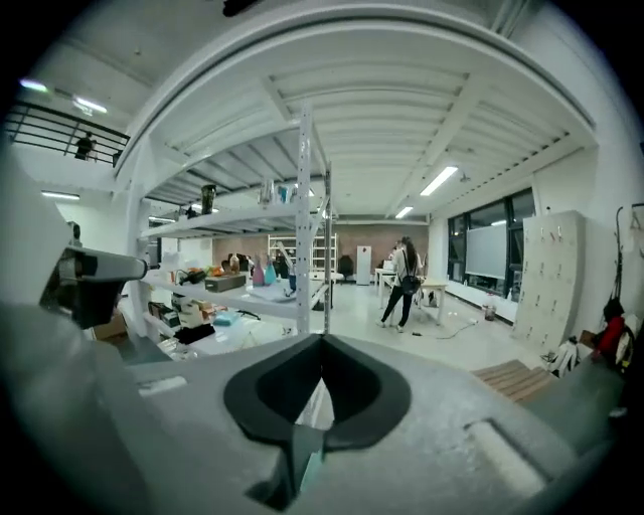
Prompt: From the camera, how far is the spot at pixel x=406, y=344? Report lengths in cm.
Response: 181.2 cm.

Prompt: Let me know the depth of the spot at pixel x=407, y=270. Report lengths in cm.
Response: 204.1 cm.

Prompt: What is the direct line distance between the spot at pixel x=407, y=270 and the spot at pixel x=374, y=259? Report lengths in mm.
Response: 3332 mm.

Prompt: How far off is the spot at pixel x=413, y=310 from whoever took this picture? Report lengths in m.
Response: 3.044 m.

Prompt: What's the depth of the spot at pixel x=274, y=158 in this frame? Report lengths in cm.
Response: 84.7 cm.

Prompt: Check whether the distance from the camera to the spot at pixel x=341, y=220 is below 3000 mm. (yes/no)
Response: No.

